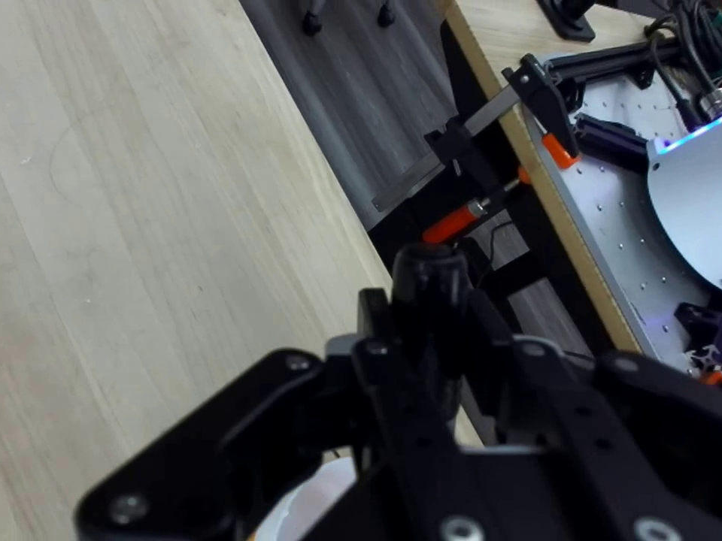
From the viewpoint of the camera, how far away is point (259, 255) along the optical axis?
0.315 meters

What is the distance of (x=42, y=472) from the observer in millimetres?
217

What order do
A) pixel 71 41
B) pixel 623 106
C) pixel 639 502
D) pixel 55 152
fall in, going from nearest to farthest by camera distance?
pixel 639 502, pixel 55 152, pixel 71 41, pixel 623 106

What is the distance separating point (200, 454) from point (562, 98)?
501mm

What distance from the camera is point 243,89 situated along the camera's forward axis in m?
0.364

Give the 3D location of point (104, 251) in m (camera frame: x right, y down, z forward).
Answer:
(-0.129, -0.010, 0.269)

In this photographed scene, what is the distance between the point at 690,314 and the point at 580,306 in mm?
89

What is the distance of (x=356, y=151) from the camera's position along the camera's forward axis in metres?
1.684

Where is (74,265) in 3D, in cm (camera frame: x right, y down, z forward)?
(-13.8, -0.2, 25.8)

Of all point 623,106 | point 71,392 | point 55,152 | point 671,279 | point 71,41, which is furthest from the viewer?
point 623,106

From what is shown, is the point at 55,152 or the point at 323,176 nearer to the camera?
the point at 55,152

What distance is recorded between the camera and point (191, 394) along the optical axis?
0.861 feet

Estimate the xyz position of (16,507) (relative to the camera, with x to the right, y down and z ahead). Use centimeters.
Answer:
(-13.5, 9.3, 20.8)

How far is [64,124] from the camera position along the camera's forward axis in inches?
11.25

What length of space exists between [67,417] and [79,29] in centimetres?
22.6

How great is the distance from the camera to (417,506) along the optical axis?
2.91 inches

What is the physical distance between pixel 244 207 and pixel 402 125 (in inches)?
63.27

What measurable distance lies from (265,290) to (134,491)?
0.747ft

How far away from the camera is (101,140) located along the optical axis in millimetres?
293

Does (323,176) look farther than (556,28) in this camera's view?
No

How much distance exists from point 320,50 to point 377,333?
181.6cm

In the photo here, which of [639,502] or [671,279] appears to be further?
[671,279]

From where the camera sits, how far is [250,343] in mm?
289
